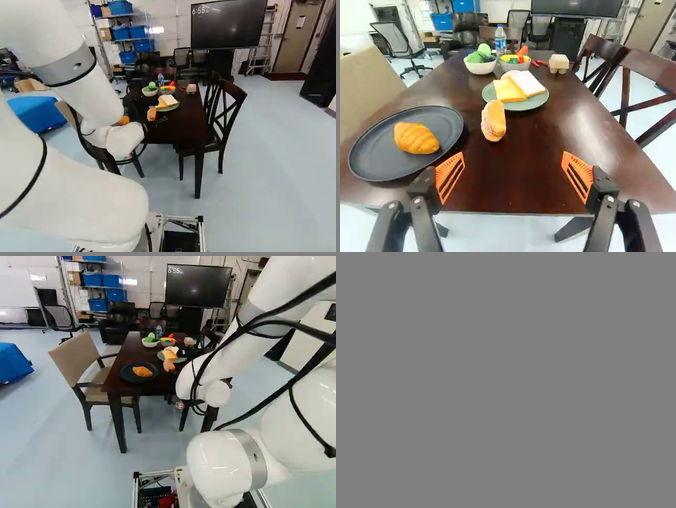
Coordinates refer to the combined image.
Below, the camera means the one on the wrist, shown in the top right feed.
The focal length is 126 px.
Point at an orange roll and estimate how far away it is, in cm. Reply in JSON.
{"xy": [494, 122], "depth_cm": 29.5}
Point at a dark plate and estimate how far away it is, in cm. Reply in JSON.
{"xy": [372, 158], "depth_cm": 27.4}
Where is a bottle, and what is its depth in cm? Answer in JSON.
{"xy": [500, 41], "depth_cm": 61.5}
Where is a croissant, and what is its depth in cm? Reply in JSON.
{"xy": [416, 138], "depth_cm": 25.1}
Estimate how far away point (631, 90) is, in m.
2.170
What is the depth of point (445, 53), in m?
2.214
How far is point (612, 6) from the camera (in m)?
2.220
